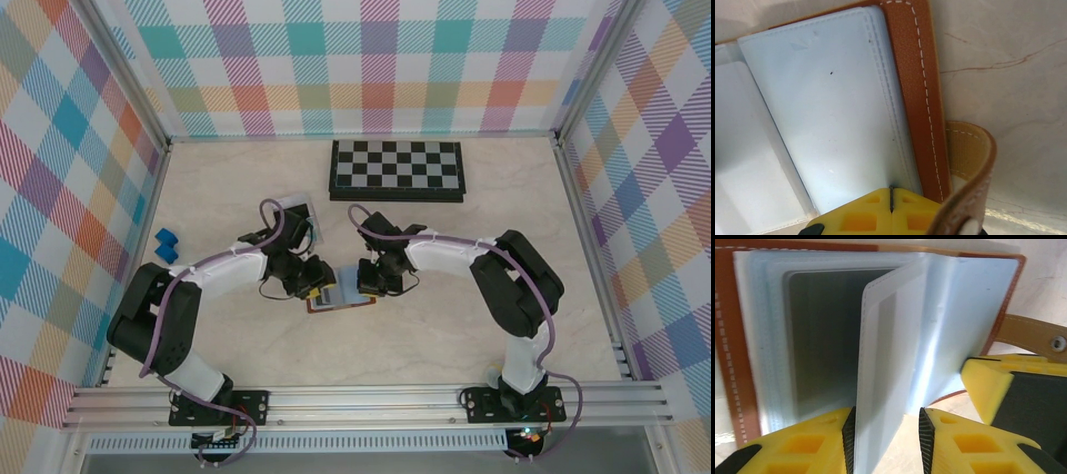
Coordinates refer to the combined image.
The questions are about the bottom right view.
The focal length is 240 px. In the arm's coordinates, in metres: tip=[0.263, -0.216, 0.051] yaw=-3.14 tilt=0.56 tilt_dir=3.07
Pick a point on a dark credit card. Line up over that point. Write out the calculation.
Dark credit card: pixel (821, 342)
Where the gripper would land: (878, 406)
Offset right in the picture ≈ -0.014 m
Offset up in the picture ≈ 0.024 m
Picture right, in the arm's axes = (cos(yaw), sin(yaw)) = (cos(-3.14), sin(-3.14)) = (-1.000, -0.002)
Picture up, in the arm's axes = (-sin(yaw), cos(yaw)) = (0.002, -1.000)
Move = offset right * picture right + offset up * picture up = -0.014 * (-1.000, -0.002) + 0.024 * (0.002, -1.000) = (0.014, -0.024) m
Target = tip + move = (0.263, -0.216) + (0.014, -0.024) = (0.277, -0.240) m
Length of the move = sqrt(0.014^2 + (-0.024)^2) = 0.028 m
Already lined up (within 0.02 m)? 0.028 >= 0.02, so no
